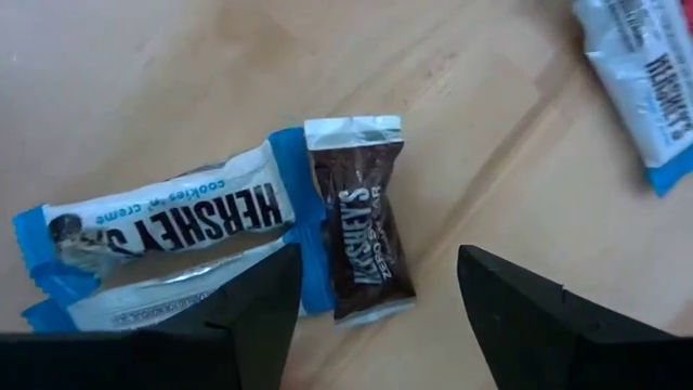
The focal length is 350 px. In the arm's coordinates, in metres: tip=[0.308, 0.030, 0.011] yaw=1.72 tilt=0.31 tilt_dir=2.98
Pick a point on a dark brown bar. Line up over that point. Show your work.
Dark brown bar: pixel (361, 234)
Spot straight below the gripper: (377, 254)
Offset right in the picture ≈ -0.006 m
Offset up in the picture ≈ 0.008 m
Picture right, in the arm's axes = (cos(yaw), sin(yaw)) = (cos(1.72), sin(1.72)) = (-0.149, 0.989)
Picture up, in the arm's axes = (-sin(yaw), cos(yaw)) = (-0.989, -0.149)
Move = offset right * picture right + offset up * picture up = -0.006 * (-0.149, 0.989) + 0.008 * (-0.989, -0.149) = (-0.007, -0.007) m
Goal = tip + move = (0.308, 0.030) + (-0.007, -0.007) = (0.301, 0.023) m
Distance to move = sqrt((-0.007)^2 + (-0.007)^2) = 0.010 m
Lined up already (within 0.02 m)? 0.010 < 0.02, so yes
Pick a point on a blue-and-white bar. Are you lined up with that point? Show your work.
Blue-and-white bar: pixel (178, 221)
Spot straight below the gripper: (377, 254)
Offset right in the picture ≈ -0.064 m
Offset up in the picture ≈ 0.013 m
Picture right, in the arm's axes = (cos(yaw), sin(yaw)) = (cos(1.72), sin(1.72)) = (-0.149, 0.989)
Picture up, in the arm's axes = (-sin(yaw), cos(yaw)) = (-0.989, -0.149)
Move = offset right * picture right + offset up * picture up = -0.064 * (-0.149, 0.989) + 0.013 * (-0.989, -0.149) = (-0.003, -0.065) m
Goal = tip + move = (0.308, 0.030) + (-0.003, -0.065) = (0.305, -0.035) m
Distance to move = sqrt((-0.003)^2 + (-0.065)^2) = 0.065 m
Lined up (within 0.02 m)? 0.065 >= 0.02, so no
